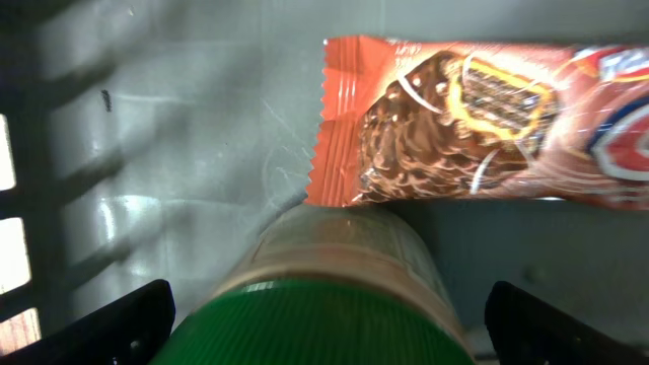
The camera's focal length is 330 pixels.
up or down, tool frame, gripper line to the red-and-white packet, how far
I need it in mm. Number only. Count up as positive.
49
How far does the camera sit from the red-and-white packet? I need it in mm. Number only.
87
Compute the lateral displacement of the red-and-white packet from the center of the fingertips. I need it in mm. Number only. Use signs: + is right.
37
